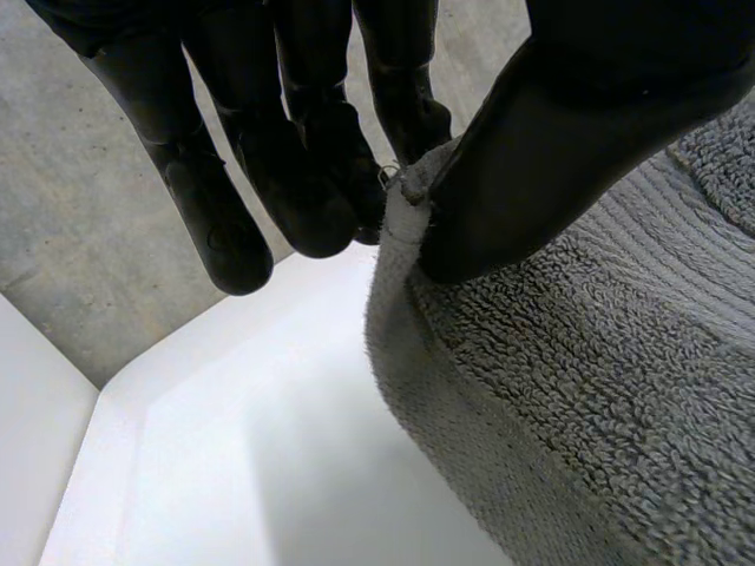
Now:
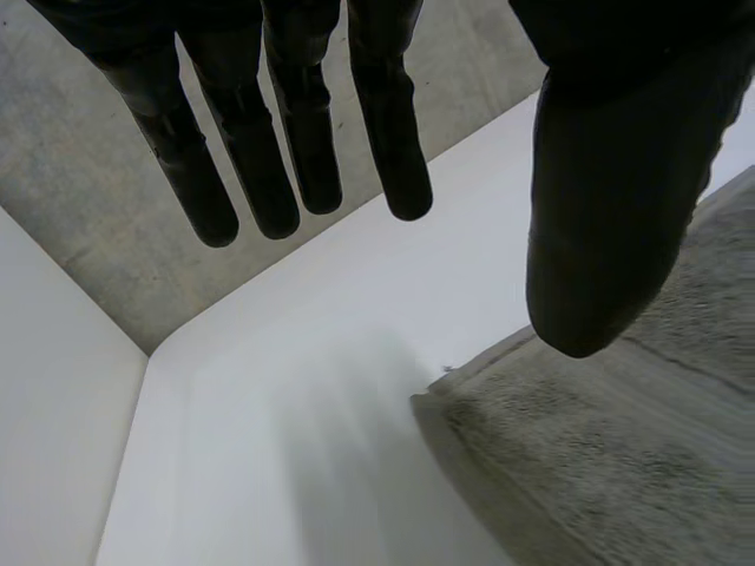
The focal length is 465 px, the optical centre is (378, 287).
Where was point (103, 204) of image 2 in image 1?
[51, 223]
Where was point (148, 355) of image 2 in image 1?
[98, 388]
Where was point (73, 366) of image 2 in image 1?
[5, 401]
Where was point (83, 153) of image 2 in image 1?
[29, 167]
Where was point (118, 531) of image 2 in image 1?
out of view
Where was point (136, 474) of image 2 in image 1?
[72, 527]
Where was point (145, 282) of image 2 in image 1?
[98, 308]
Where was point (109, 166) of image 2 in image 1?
[58, 182]
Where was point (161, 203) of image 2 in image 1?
[116, 222]
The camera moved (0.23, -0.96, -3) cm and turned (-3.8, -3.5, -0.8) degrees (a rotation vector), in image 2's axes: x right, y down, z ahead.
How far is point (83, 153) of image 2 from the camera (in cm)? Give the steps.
Match in image 1: (29, 167)
Lens distortion: small
Corrected for the turn = (29, 167) rotated by (3.8, 3.5, 0.8) degrees = (67, 135)
Disparity in y = 135 − 153 = -18 px
Pixels from centre = 135 − 287 = -152 px
Depth = (focal length × move down − pixels from centre × move ahead) ÷ disparity = (465 × (-0.96) − (-152) × (-3)) ÷ (-18) = (-446.4 − 456) ÷ (-18) = -902.4 ÷ (-18) = 50.1 cm
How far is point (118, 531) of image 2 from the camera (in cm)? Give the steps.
Match in image 1: out of view, so can't triangulate
Depth ≈ 30.6 cm
